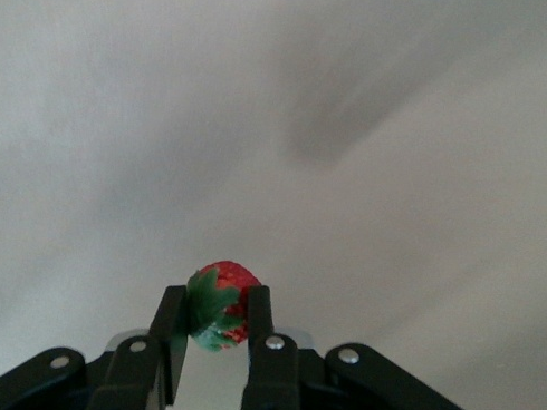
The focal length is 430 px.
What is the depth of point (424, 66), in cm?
21.4
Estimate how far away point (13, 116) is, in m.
0.23
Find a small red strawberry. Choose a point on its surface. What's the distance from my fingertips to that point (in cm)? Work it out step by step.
Where the fingertips would meet: at (217, 306), depth ≈ 16.4 cm
Small red strawberry: at (217, 290), depth ≈ 15.5 cm
Forward = object depth - fingertip depth = 15.5 - 16.4 = -0.9 cm
Right of the fingertips ≈ 0.0 cm
Down from the fingertips ≈ -0.9 cm
Total distance = sqrt(forward^2 + right^2 + down^2) = sqrt((-0.9)^2 + 0.0^2 + (-0.9)^2) = 1.3 cm
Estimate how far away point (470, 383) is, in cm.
32.8
